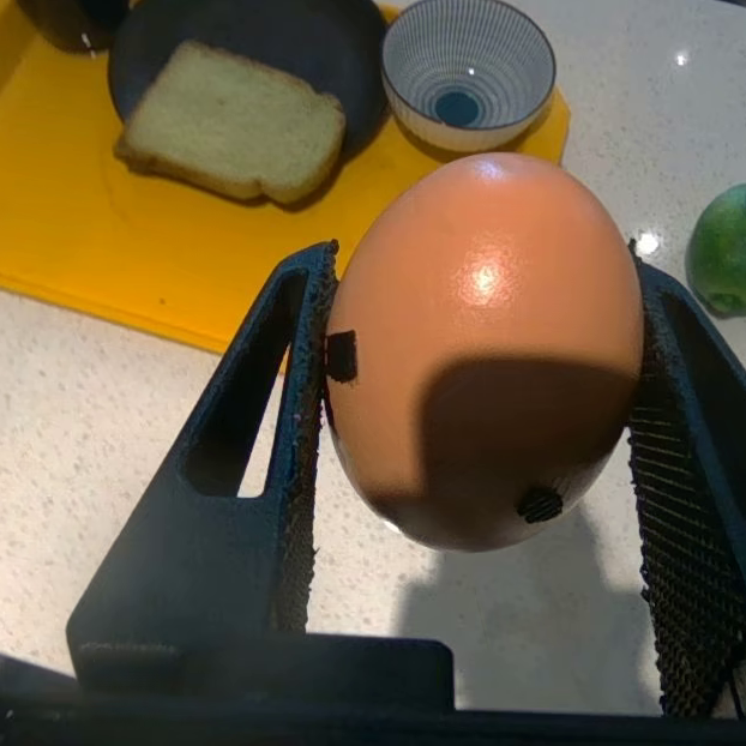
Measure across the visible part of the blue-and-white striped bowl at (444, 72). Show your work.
Real span ≈ 11.2 cm
Endpoints: (383, 72), (554, 72)
Span in the image = 554 - 383 = 171 px
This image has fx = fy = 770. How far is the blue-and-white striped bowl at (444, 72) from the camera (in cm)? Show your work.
Depth = focal length × real span / span in the image = 770 × 11.2 / 171 = 50.4 cm
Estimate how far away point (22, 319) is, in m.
0.48
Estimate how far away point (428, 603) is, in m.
0.42
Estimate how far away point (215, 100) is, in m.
0.51
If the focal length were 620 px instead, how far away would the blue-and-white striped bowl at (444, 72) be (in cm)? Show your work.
Depth = focal length × real span / span in the image = 620 × 11.2 / 171 = 40.6 cm
